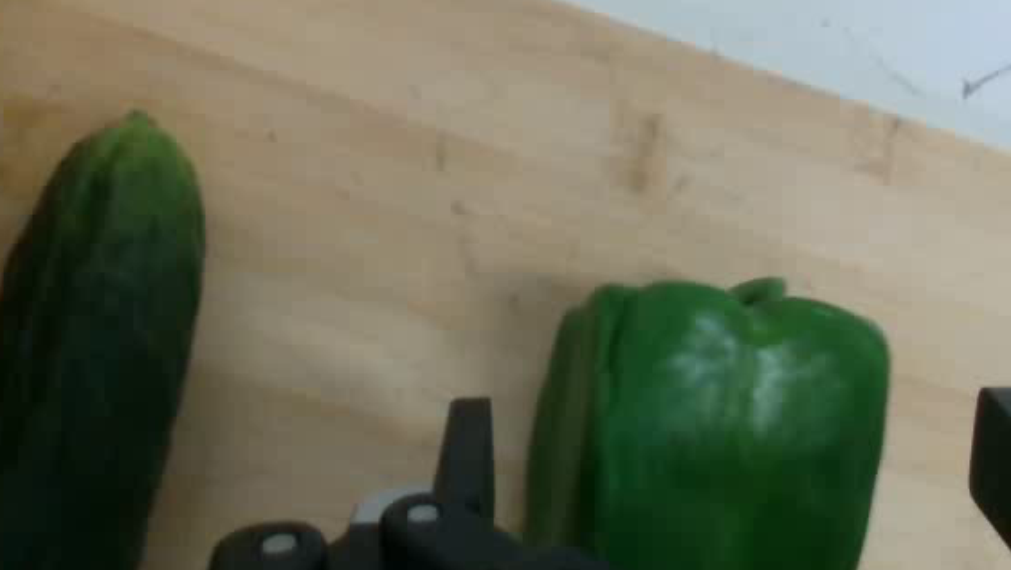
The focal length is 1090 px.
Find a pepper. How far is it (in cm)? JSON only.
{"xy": [714, 430], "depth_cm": 19.7}
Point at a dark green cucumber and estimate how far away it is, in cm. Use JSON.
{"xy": [74, 412], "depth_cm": 20.9}
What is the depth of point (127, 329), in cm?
21.8
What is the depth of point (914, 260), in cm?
27.8
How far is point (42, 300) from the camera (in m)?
0.213
